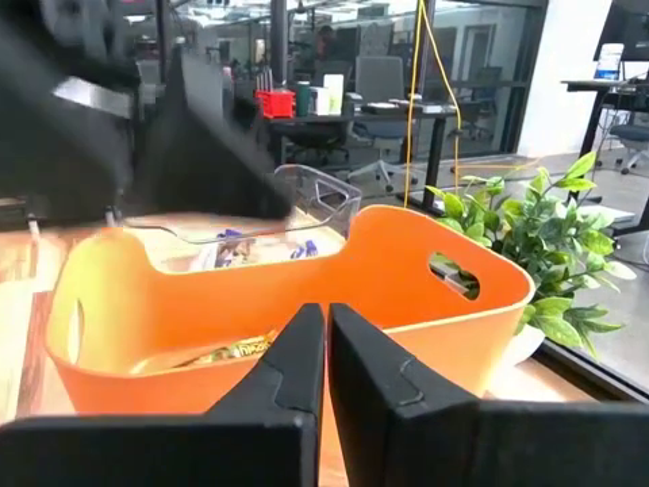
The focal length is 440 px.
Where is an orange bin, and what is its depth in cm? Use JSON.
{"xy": [134, 313], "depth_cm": 35.1}
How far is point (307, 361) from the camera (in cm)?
7.2
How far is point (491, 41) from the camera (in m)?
4.450
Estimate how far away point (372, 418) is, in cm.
6.5
